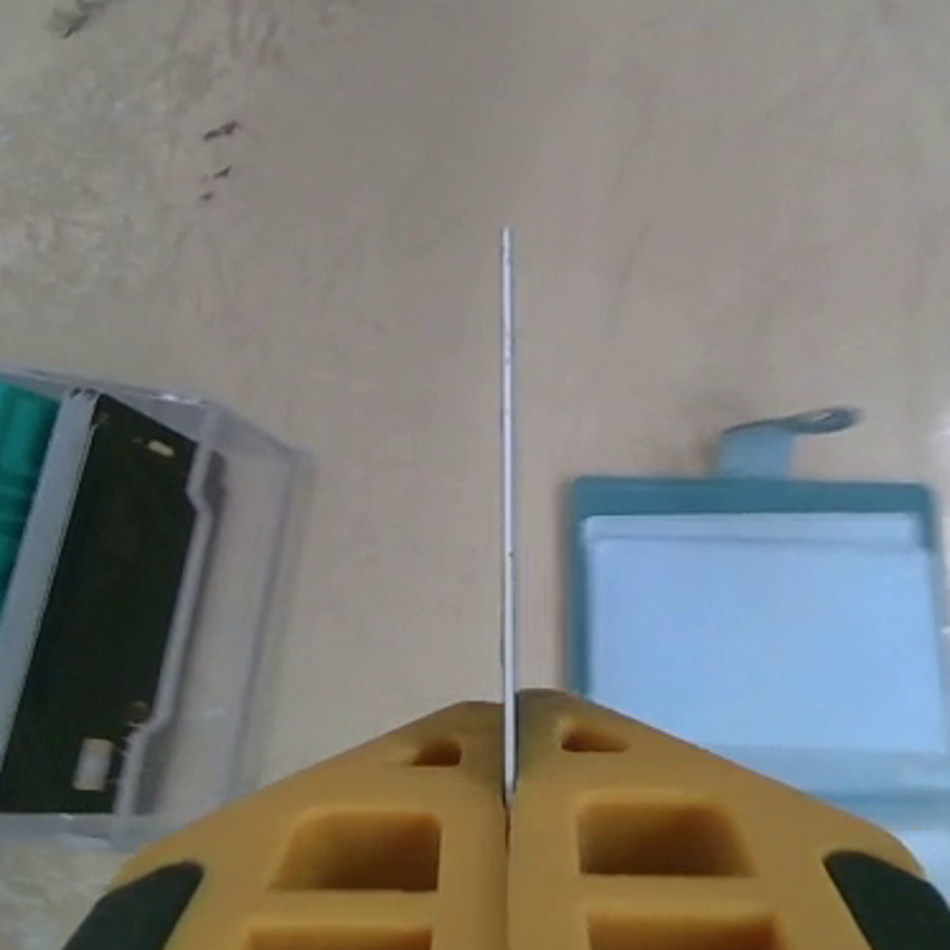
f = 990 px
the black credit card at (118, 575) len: 3.6 inches
